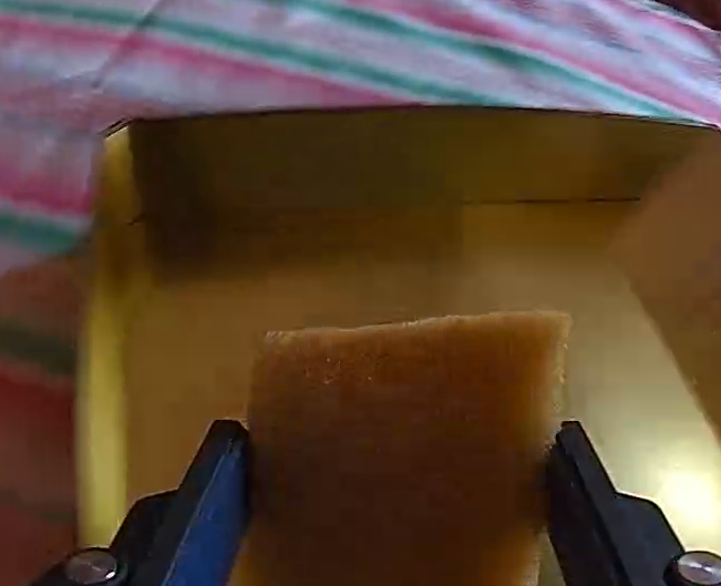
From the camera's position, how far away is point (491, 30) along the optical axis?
13.81 inches

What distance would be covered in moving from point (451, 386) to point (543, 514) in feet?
0.092

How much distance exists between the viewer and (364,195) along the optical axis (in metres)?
0.256

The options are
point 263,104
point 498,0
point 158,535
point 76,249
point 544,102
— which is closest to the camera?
point 158,535

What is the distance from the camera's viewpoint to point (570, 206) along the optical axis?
283mm

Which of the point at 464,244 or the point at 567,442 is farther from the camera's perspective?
the point at 464,244

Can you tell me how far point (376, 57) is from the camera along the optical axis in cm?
32.2

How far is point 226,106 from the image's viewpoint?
28.6 cm

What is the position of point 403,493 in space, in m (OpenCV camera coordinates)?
(0.007, 0.034, 0.112)

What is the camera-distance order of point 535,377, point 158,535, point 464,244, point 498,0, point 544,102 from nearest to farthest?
1. point 158,535
2. point 535,377
3. point 464,244
4. point 544,102
5. point 498,0

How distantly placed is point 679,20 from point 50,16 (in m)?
0.404

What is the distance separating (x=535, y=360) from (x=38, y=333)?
174 millimetres

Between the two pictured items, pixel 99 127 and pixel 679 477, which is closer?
pixel 679 477

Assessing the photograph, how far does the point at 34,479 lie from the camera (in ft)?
0.616

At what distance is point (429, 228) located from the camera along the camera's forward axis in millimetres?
264

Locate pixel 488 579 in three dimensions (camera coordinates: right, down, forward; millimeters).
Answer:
(22, 51, 111)

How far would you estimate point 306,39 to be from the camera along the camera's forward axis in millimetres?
321

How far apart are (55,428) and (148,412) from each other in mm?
31

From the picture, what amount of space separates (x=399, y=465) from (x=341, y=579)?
25 mm

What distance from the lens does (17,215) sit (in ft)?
0.781

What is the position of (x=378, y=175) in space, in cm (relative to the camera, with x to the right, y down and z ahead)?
(0.6, -4.3, 25.0)

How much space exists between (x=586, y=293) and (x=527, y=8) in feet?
0.670

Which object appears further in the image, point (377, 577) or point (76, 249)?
point (76, 249)
